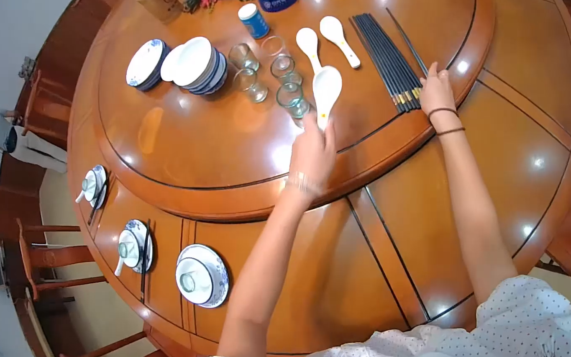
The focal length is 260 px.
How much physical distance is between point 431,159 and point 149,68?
2.610 feet

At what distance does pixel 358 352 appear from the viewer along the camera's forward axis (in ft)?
0.83

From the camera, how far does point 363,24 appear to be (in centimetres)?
48.8

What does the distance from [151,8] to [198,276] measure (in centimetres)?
84.3

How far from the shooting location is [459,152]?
1.020 ft

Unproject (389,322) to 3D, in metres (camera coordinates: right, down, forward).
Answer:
(0.197, 0.299, 0.433)

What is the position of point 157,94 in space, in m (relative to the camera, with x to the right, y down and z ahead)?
(-0.372, -0.225, 0.640)

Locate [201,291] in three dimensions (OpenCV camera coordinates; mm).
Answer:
(-213, 274, 564)

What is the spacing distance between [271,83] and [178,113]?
261mm

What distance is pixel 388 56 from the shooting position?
455 millimetres

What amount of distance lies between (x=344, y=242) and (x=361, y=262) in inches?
2.12

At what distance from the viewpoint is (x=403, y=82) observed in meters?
0.44

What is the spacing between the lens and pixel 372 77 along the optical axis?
0.49 meters

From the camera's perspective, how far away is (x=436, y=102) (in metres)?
0.34

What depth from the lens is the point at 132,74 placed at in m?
0.65

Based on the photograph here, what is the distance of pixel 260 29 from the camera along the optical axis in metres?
0.53

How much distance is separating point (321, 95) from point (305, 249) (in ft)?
1.05
